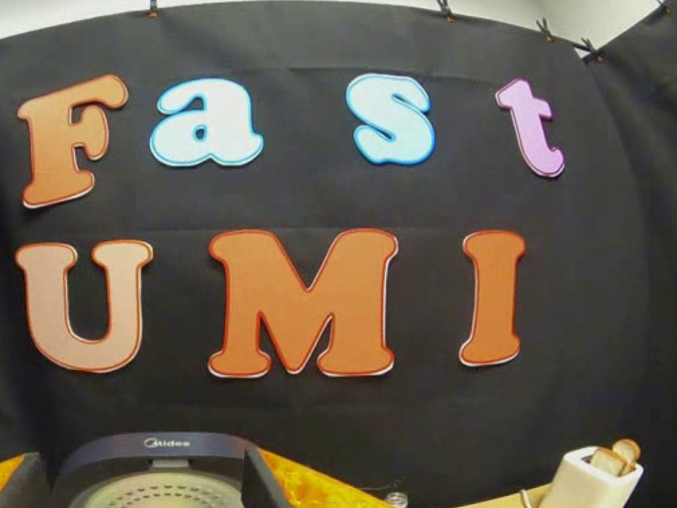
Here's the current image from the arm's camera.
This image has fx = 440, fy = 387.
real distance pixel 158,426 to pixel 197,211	0.504 metres
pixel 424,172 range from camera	0.890 metres
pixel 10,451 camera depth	0.699 metres
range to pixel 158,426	0.744 metres
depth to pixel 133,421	0.737 metres
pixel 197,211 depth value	0.794 metres
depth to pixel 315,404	0.800 metres
